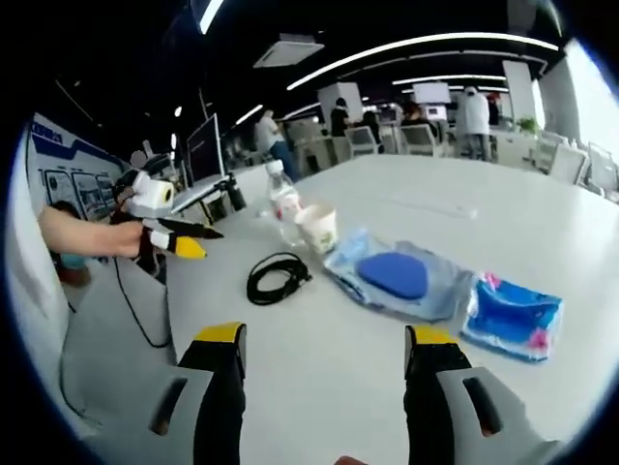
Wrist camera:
At what distance from the camera does the bottle @ (284, 199) appear?
36.8 cm.

How far off is the paper cup from whoever took this picture?
32.0 cm.

Give the depth of the long white strip @ (256, 108) relative to the camera.
427.2 cm.

how far apart the bottle @ (284, 199) and the long white strip @ (256, 108)
526.0 cm.

Planning a pinch grasp: is the paper cup narrower than the 4 cm finger gap? (Y/N)
N.

